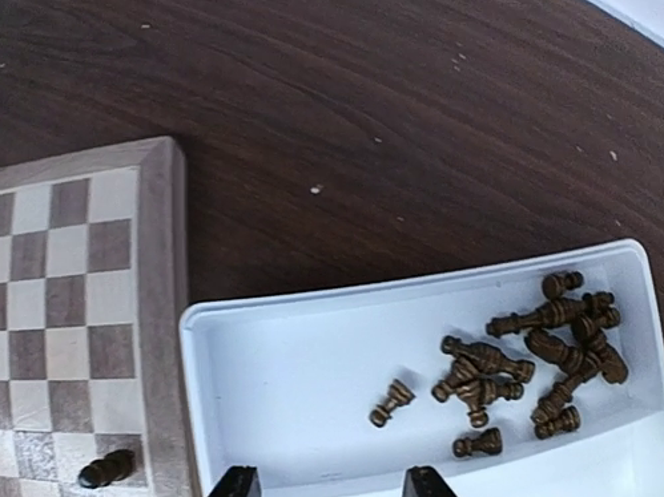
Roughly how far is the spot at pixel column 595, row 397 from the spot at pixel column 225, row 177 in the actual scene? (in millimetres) 275
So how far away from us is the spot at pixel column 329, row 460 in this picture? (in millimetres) 234
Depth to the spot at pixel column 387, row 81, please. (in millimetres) 299
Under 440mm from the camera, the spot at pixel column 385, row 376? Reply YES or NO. YES
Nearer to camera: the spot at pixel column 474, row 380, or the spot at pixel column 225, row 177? spot at pixel column 474, row 380
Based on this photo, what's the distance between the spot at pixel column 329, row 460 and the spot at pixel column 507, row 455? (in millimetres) 100
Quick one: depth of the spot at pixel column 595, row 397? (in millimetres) 242
